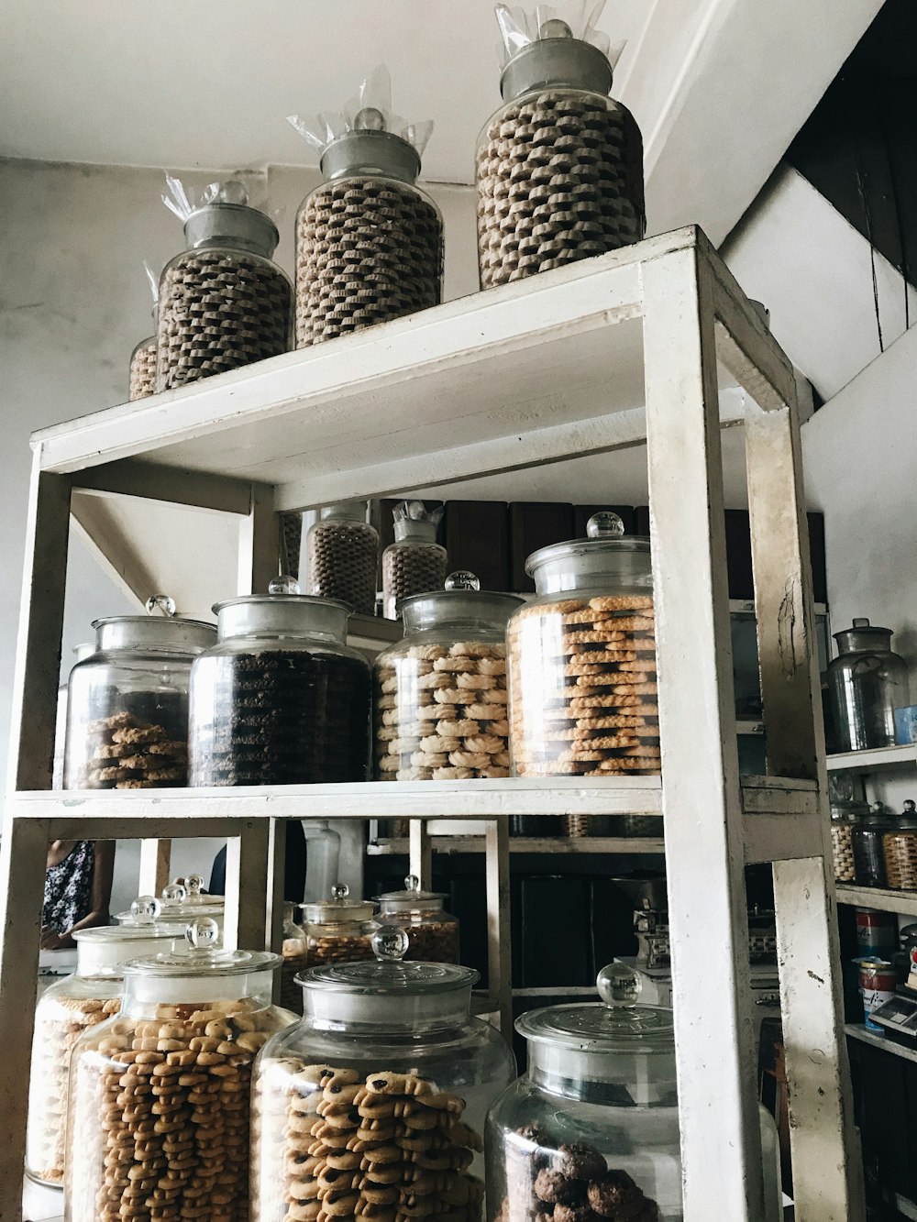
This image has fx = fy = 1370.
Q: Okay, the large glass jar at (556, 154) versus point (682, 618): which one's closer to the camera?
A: point (682, 618)
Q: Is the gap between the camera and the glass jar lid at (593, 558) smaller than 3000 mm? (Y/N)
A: Y
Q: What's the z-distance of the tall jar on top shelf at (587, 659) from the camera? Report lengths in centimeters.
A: 150.0 cm
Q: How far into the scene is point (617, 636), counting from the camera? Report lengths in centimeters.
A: 150.0 cm
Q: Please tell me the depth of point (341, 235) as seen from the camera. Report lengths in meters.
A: 1.772 m
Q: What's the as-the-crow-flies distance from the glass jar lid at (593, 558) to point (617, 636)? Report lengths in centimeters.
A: 11.5 cm
